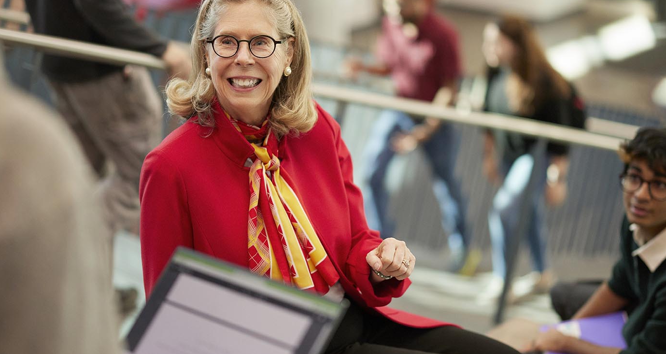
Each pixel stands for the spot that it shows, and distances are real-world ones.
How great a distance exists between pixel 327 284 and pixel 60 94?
178 centimetres

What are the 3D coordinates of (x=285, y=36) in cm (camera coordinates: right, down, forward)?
(-13, -38, 240)

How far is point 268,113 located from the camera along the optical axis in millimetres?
2387

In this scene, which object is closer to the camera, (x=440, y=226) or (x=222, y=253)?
(x=222, y=253)

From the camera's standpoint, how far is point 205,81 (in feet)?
7.65

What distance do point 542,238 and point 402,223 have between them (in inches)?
71.5

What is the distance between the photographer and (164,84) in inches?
171

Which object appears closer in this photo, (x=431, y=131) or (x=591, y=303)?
(x=591, y=303)

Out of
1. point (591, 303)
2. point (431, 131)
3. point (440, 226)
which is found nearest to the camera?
point (591, 303)

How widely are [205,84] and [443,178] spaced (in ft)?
12.8

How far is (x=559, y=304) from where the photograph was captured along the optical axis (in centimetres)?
291

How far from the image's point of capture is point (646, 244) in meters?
2.45

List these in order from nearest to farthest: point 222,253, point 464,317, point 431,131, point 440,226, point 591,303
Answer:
1. point 222,253
2. point 591,303
3. point 464,317
4. point 431,131
5. point 440,226

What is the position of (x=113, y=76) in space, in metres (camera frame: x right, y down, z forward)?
(-0.85, -0.39, 3.46)

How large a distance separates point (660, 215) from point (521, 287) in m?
3.01

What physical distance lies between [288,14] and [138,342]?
1227 millimetres

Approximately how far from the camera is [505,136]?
515 centimetres

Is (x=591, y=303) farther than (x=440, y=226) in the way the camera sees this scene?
No

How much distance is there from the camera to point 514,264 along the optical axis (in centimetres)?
450

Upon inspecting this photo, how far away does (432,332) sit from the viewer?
2337 millimetres

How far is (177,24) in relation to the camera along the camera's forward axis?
25.7ft

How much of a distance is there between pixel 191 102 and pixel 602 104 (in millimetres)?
6970

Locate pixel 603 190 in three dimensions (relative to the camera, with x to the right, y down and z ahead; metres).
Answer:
(1.93, 0.09, 6.37)
